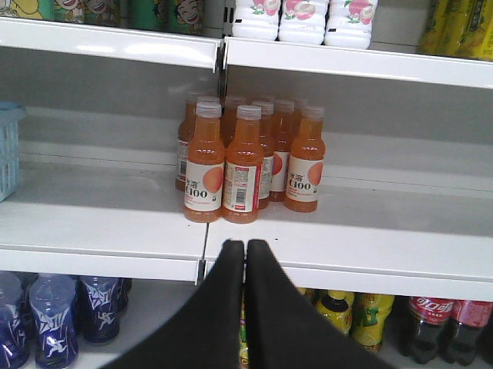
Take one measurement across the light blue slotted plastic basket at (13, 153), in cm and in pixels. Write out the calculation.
Real size ≈ 15.5 cm
Edge pixels: (13, 102), (13, 192)
Size in pixels = 192 − 102 = 90 px
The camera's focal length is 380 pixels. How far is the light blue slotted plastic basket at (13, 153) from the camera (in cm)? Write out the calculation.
Distance from the camera = focal length × real size ÷ size in pixels = 380 × 15.5 ÷ 90 = 65.4 cm
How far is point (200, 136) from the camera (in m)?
0.61
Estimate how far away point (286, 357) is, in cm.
6.0
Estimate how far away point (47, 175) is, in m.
0.77
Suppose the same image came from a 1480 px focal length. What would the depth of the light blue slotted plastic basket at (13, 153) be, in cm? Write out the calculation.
Distance from the camera = focal length × real size ÷ size in pixels = 1480 × 15.5 ÷ 90 = 254.9 cm
